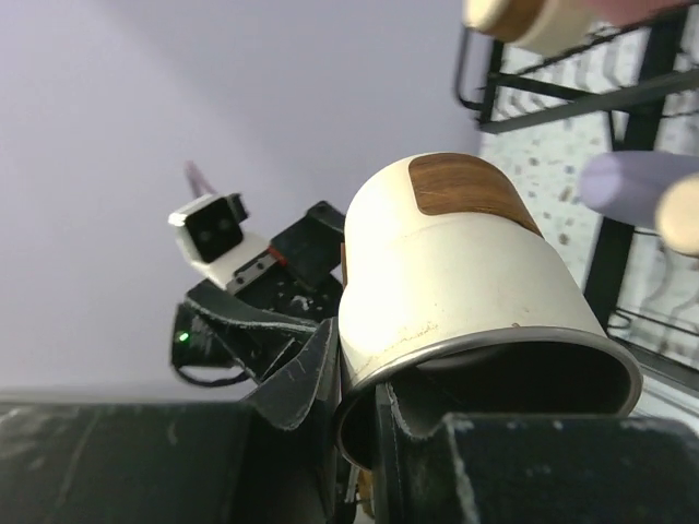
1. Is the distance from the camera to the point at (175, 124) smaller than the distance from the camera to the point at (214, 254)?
No.
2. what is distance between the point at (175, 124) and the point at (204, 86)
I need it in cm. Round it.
About 9 cm.
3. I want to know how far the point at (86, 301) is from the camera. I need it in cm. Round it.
About 79 cm.
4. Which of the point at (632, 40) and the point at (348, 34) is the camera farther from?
The point at (348, 34).
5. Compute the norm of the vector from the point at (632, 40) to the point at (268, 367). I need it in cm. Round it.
About 60 cm.
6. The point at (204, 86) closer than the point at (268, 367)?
No.
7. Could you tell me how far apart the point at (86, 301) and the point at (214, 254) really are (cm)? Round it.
About 60 cm.
